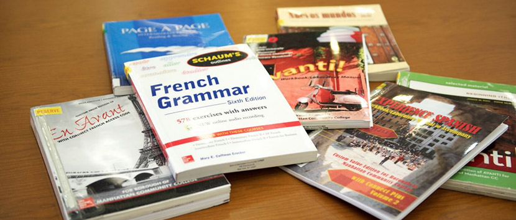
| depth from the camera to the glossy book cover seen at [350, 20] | 1.5 meters. |
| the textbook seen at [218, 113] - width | 0.2 meters. |
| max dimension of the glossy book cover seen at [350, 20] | 0.3 meters. |
